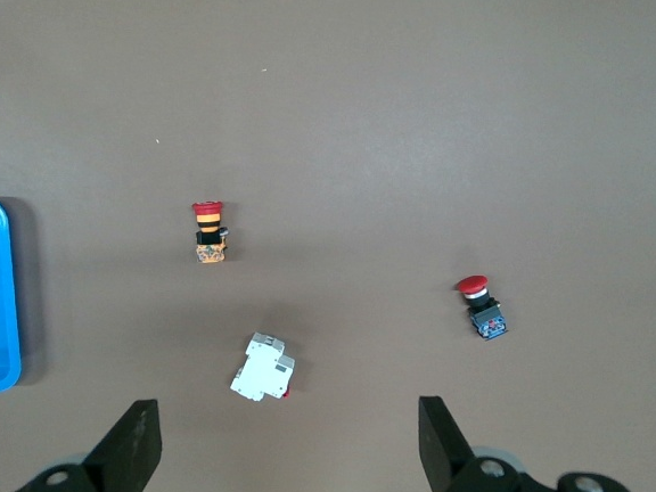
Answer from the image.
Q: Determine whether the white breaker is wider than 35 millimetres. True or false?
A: true
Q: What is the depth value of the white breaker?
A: 571 millimetres
